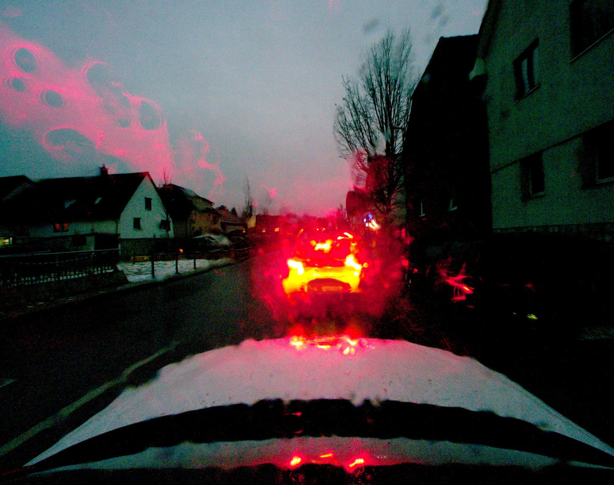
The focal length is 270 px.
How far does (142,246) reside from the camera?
102ft

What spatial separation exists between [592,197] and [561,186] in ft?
2.79

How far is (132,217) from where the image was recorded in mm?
30004

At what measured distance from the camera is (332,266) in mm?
6046

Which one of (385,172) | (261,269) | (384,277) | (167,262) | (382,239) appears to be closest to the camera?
(384,277)

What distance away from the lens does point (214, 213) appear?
56.1 meters

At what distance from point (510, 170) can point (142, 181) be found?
34.7 metres

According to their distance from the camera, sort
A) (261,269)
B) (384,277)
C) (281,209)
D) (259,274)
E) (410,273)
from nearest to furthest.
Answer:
(410,273), (384,277), (259,274), (261,269), (281,209)

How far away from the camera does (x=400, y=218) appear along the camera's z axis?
23.6m

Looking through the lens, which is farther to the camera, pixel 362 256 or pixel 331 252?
pixel 362 256

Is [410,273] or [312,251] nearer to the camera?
[410,273]

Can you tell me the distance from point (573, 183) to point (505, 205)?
258 centimetres

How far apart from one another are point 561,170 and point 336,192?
5.43 m

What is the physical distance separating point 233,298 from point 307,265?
7.30 feet

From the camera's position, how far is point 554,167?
249 inches

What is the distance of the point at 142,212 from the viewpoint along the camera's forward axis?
1239 inches

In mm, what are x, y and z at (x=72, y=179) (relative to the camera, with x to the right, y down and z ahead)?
(-27857, -7367, 33180)

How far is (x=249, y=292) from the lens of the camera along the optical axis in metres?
7.50

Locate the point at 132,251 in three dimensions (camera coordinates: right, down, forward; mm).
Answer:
(-18501, 935, 29593)

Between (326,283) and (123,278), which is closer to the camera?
(326,283)

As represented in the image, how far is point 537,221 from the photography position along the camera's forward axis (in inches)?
276

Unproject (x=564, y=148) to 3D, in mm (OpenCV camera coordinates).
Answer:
(6002, -2158, 5984)

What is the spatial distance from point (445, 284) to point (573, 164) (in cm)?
491
